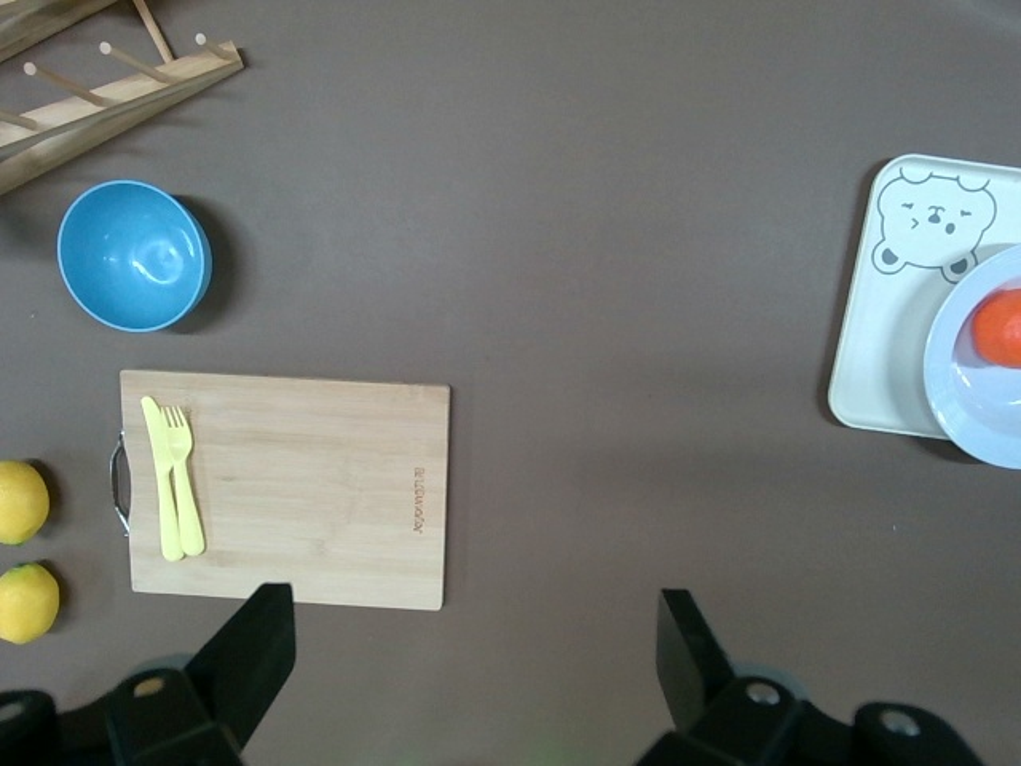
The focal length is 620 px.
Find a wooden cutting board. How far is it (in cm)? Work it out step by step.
Pixel: (321, 474)
Edges: (131, 482), (443, 498)
Size in pixels = √((443 - 131)² + (498 - 482)²) = 312 px
Real size ≈ 32.1 cm
Depth = focal length × real size / size in pixels = 620 × 32.1 / 312 = 63.8 cm
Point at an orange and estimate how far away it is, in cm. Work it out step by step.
Pixel: (997, 315)
Edges: (996, 292), (996, 363)
Size in pixels = 363 - 292 = 71 px
Real size ≈ 6.7 cm
Depth = focal length × real size / size in pixels = 620 × 6.7 / 71 = 58.5 cm
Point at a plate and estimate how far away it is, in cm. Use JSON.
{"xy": [973, 394], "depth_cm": 61.8}
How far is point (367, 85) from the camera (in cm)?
57.9
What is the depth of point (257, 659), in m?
0.129
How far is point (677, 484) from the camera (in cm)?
63.8
